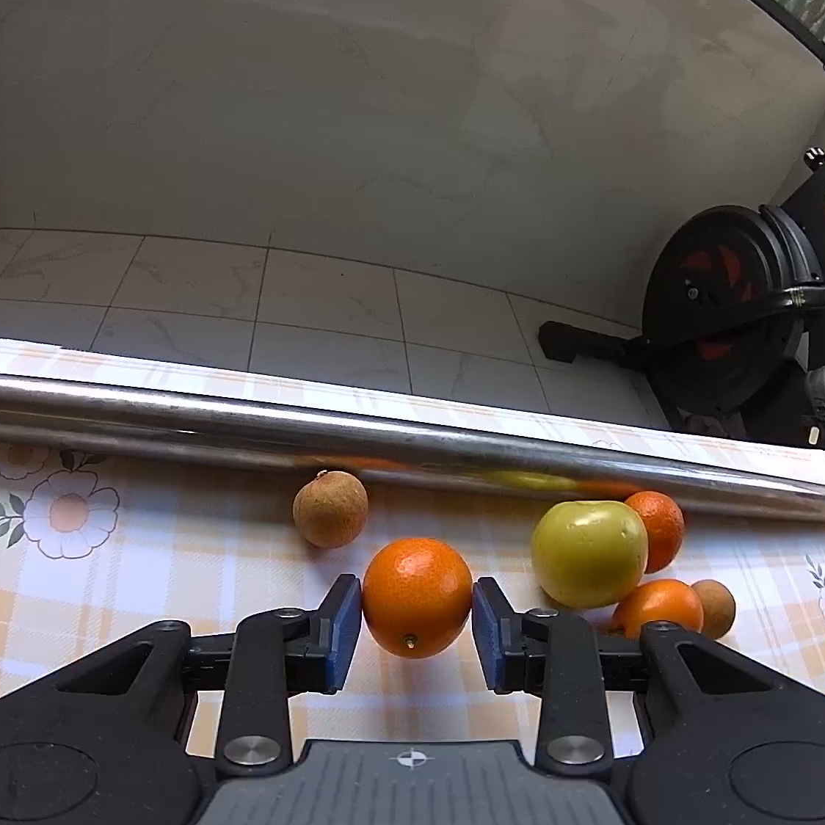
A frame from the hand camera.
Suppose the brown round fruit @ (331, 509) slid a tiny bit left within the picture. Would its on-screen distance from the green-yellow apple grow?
Yes.
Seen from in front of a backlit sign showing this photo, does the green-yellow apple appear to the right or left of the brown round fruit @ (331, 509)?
Right.
